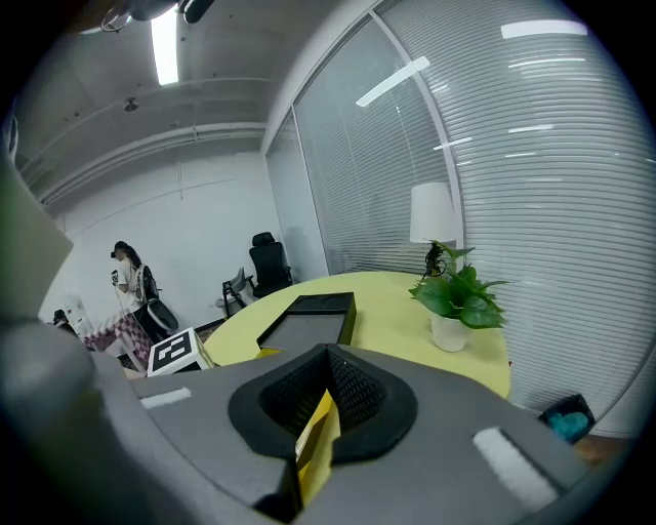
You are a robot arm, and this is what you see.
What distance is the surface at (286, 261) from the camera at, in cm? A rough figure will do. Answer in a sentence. Along the camera's viewing axis, the surface at (286, 261) is 240 centimetres out.
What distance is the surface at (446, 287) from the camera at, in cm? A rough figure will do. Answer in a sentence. Along the camera's viewing axis, the surface at (446, 287) is 25 centimetres out.
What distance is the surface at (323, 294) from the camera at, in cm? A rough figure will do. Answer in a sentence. Along the camera's viewing axis, the surface at (323, 294) is 52 centimetres out.
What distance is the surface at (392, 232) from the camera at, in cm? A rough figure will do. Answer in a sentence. Along the camera's viewing axis, the surface at (392, 232) is 82 centimetres out.
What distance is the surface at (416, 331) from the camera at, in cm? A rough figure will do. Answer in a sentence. Along the camera's viewing axis, the surface at (416, 331) is 36 centimetres out.
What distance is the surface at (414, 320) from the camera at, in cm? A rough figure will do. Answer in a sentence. Along the camera's viewing axis, the surface at (414, 320) is 40 centimetres out.
